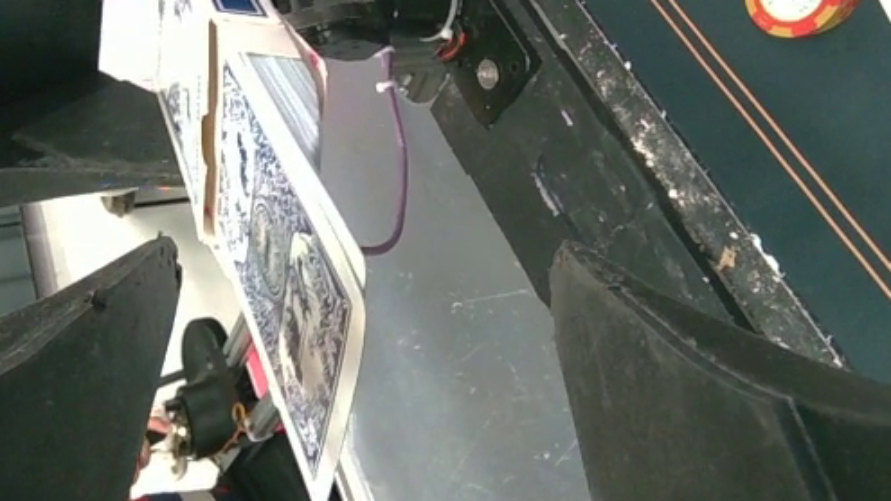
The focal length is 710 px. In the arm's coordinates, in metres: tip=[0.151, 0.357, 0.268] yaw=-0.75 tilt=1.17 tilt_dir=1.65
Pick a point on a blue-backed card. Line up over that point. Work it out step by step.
Blue-backed card: pixel (296, 298)
Spot straight below the gripper: (361, 254)
Gap right in the picture ≈ 0.000 m
Gap up in the picture ≈ -0.006 m
Picture right, in the arm's axes = (cos(yaw), sin(yaw)) = (cos(-0.75), sin(-0.75)) = (0.732, -0.682)
Picture up, in the arm's axes = (-sin(yaw), cos(yaw)) = (0.682, 0.732)
Move = gap right · picture right + gap up · picture up = 0.000 · (0.732, -0.682) + (-0.006) · (0.682, 0.732) = (-0.004, -0.004) m
New position = tip + move = (0.151, 0.357) + (-0.004, -0.004) = (0.147, 0.353) m
Length of the move = √((-0.004)² + (-0.004)²) = 0.006 m
Lined up already (within 0.02 m)? 0.006 < 0.02, so yes
